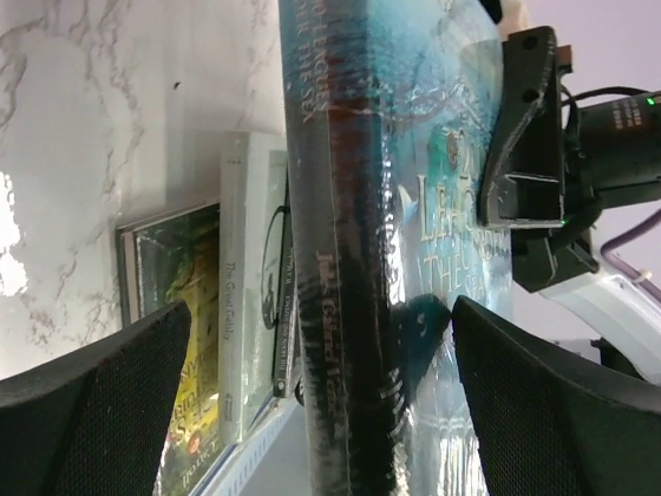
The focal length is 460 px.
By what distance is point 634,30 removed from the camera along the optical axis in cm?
67.0

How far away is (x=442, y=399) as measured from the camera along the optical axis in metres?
0.14

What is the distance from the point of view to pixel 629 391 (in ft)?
0.24

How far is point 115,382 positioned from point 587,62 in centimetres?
80.3

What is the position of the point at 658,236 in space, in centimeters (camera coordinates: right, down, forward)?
(52.4, -1.8, 74.2)

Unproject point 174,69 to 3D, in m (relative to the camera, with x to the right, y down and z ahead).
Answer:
(-0.097, -0.110, 0.281)

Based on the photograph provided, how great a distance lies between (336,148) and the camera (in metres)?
0.10

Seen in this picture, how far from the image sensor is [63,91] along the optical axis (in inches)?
8.23

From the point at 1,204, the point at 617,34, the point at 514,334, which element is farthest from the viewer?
the point at 617,34

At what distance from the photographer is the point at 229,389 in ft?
1.04

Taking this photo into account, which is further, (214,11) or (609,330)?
(609,330)

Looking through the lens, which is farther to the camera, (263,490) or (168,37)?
(263,490)

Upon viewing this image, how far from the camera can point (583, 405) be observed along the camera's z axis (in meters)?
0.07

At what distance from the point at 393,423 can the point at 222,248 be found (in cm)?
21.4

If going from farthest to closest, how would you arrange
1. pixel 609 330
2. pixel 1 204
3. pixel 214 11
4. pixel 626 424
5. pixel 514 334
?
pixel 609 330, pixel 214 11, pixel 1 204, pixel 514 334, pixel 626 424

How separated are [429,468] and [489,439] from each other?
23 mm

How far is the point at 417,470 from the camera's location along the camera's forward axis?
0.395 feet

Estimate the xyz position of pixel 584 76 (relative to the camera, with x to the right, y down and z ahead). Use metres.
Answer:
(0.388, -0.262, 0.703)

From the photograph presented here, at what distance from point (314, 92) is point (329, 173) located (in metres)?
0.02

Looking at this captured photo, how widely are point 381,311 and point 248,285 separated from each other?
0.22 meters

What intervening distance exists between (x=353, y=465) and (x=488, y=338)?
0.04m

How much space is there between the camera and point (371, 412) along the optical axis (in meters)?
0.11

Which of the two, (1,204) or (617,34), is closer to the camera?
(1,204)
